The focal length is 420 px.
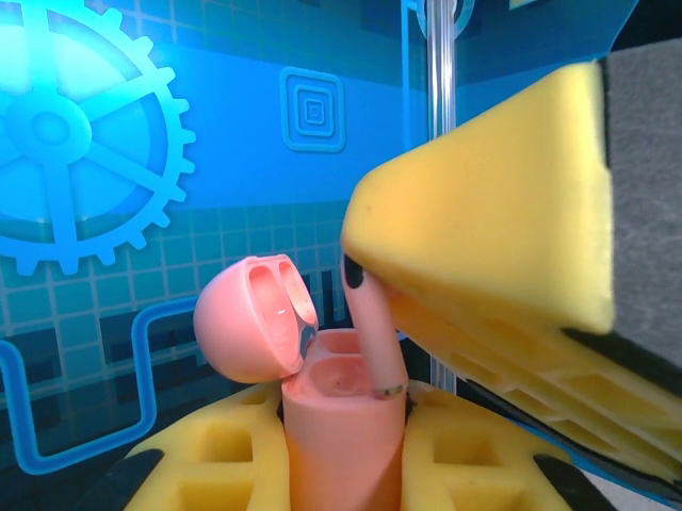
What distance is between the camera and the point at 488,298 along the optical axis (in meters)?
0.04

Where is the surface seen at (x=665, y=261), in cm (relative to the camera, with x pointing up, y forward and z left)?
(-0.1, 3.8, -3.0)

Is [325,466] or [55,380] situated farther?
[55,380]

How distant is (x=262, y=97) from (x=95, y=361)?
15.00 inches

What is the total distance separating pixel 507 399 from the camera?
0.08 meters

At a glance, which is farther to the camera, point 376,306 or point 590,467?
point 590,467

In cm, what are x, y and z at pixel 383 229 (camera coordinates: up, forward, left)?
(0.4, 6.0, -0.6)

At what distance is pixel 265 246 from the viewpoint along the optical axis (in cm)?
57.5

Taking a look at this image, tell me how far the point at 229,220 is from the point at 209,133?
0.11m

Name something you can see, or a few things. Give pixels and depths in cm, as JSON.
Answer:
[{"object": "blue back wall", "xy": [129, 245], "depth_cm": 46.2}, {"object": "open coral case", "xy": [341, 437], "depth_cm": 6.1}]

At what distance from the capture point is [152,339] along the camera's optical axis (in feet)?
1.59

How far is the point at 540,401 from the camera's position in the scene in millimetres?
74

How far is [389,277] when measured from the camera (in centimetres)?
6.0

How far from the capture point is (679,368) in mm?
35

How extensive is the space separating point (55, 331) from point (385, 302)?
1.541ft

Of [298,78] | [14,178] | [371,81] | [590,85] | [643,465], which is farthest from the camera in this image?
[371,81]

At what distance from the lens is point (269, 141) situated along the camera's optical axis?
566 mm

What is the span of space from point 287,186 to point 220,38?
0.666 ft
